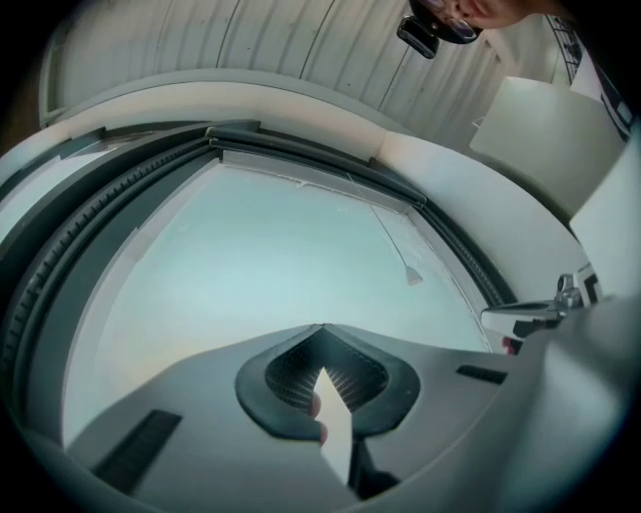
(1) For the surface at (365, 178) and the surface at (265, 307), how much farther from the camera is the first in mm?
Solution: 298
(2) For the surface at (254, 120) and the surface at (445, 172), how much farther from the camera is the first in mm?
Solution: 215
(3) For the surface at (447, 237) and the surface at (264, 279), how much farther from the camera is the first in mm?
Solution: 237
(4) i need the depth for the surface at (338, 259)
I need it in mm.
Solution: 272
(5) How far is the surface at (447, 237) located from the surface at (445, 172) in mm?
Solution: 337
